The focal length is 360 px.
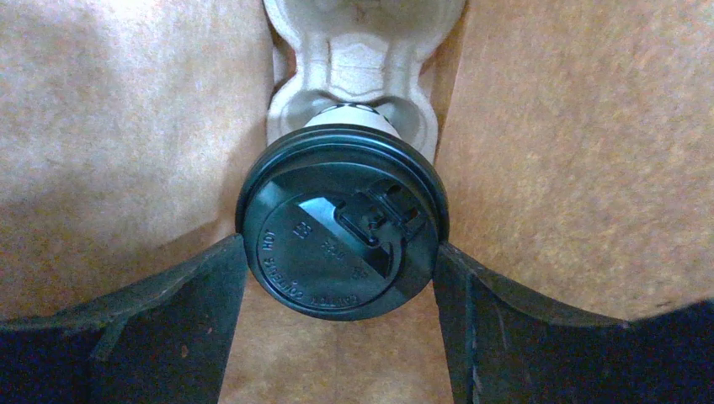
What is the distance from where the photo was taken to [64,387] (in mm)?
58

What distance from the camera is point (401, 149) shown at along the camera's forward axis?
133 millimetres

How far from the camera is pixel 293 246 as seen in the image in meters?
0.140

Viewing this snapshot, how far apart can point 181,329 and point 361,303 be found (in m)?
0.077

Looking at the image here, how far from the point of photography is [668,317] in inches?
1.55

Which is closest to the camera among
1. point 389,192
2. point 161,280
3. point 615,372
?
point 615,372

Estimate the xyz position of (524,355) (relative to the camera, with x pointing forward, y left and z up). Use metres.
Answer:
(0.065, -0.031, -0.028)

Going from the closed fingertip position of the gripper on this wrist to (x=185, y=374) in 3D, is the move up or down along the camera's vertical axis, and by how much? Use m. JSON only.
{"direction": "down", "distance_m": 0.027}

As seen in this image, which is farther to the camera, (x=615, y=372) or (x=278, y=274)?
(x=278, y=274)

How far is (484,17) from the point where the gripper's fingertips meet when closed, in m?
0.131

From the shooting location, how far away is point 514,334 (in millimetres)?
69

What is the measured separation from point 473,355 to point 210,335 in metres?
0.076

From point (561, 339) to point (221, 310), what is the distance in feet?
0.325

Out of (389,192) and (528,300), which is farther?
(389,192)

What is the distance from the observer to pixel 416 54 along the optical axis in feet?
0.635

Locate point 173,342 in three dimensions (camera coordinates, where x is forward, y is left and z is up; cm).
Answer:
(8.7, 4.4, -3.5)

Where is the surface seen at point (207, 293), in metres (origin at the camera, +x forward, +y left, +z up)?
(0.107, 0.043, -0.028)

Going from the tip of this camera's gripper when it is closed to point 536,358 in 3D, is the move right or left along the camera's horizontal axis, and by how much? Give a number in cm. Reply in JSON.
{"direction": "right", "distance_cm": 3.7}

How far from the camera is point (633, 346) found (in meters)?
0.044

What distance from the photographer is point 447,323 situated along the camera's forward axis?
119 millimetres

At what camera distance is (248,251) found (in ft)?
0.465

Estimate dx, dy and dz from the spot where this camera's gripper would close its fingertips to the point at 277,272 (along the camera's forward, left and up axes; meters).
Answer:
(-0.003, 0.025, -0.011)

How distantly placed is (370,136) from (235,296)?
0.248 ft

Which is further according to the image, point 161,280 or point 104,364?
point 161,280

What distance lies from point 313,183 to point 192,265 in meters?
0.047

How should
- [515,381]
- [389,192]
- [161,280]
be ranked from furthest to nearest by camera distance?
[389,192] > [161,280] > [515,381]
